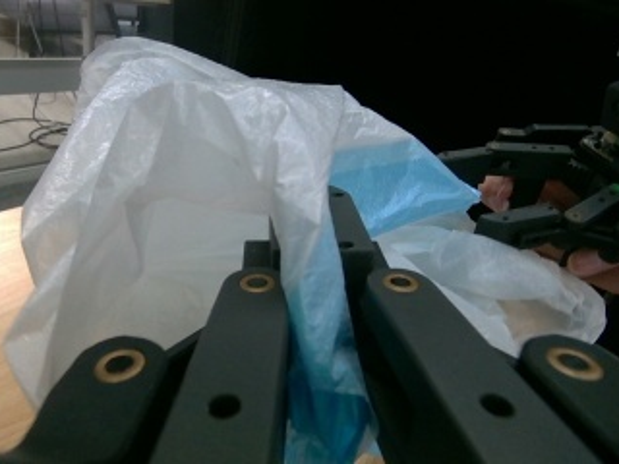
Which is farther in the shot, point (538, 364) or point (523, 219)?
point (523, 219)

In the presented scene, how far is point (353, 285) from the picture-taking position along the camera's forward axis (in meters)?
0.09

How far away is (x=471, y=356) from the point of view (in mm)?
60

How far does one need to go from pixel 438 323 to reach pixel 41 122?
2459mm

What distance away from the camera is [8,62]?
1.56 metres

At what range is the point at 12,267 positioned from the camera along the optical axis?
41.2cm

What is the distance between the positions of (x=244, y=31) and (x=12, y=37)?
2671 millimetres

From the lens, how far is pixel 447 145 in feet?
4.15

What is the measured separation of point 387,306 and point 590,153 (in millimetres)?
247

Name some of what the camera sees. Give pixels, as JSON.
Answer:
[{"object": "film", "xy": [180, 165]}]

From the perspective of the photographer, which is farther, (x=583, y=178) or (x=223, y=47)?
(x=223, y=47)

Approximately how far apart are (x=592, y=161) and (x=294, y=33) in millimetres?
1519

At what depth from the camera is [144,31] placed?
6.593 feet

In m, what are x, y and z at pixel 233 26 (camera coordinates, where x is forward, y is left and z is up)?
(1.534, 0.285, 0.764)

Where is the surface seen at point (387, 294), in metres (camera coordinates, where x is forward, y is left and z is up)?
(0.072, -0.013, -0.011)

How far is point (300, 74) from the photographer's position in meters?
1.60

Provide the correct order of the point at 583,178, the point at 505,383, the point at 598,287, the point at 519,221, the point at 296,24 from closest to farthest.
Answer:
1. the point at 505,383
2. the point at 519,221
3. the point at 583,178
4. the point at 598,287
5. the point at 296,24

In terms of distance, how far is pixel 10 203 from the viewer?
147.4 cm
